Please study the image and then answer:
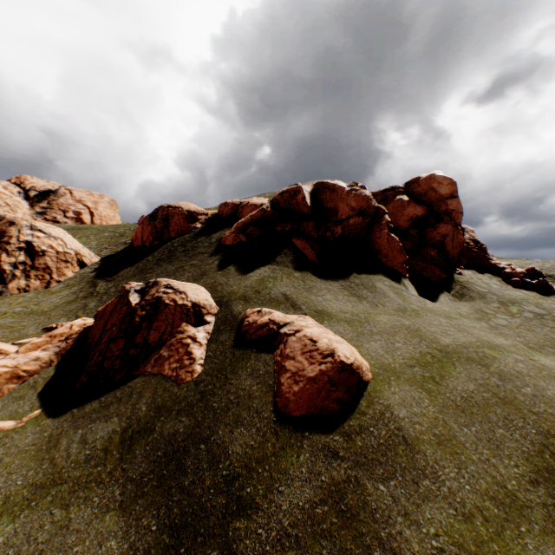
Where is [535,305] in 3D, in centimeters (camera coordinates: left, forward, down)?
(-1624, 1747, 177)

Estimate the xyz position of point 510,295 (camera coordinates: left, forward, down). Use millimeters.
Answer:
(-15824, 18859, 1208)

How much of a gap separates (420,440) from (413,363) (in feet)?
9.45

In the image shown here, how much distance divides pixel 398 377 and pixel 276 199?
13.0 meters

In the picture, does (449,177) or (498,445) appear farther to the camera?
(449,177)

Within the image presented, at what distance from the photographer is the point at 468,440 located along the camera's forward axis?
6809 millimetres

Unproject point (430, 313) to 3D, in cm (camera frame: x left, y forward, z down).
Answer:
(-732, 1327, 172)

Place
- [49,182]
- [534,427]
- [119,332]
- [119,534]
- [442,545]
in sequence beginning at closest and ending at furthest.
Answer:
[442,545] < [119,534] < [534,427] < [119,332] < [49,182]

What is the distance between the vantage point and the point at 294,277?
13.3 m

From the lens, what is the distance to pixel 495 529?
5.39 meters

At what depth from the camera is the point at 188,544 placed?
5.47 meters

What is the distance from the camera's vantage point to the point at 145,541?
5.73 meters

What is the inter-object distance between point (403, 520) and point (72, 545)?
685 cm

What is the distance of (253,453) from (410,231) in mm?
21437

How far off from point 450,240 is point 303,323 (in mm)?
19151

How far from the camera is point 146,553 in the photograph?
5555 mm

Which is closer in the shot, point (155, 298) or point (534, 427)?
point (534, 427)

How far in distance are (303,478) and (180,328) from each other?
6.84m

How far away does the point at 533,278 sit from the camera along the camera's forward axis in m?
21.4

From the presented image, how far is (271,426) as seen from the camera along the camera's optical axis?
7035 mm

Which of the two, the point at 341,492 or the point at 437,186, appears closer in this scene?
the point at 341,492

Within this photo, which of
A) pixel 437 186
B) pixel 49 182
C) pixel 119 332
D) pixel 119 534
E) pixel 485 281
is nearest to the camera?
pixel 119 534

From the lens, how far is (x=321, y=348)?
816 centimetres
